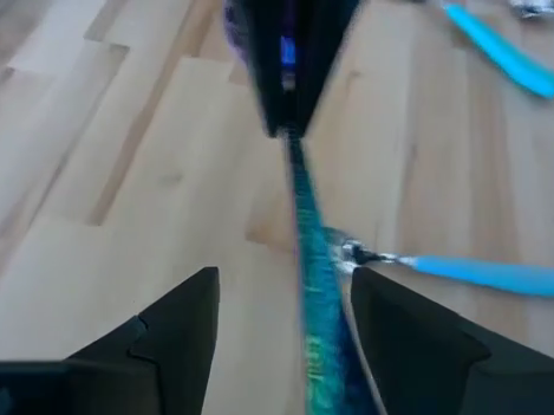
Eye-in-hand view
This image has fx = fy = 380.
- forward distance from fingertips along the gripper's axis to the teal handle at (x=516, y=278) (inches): 3.7
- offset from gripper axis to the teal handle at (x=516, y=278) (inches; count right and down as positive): (5.5, 2.0)
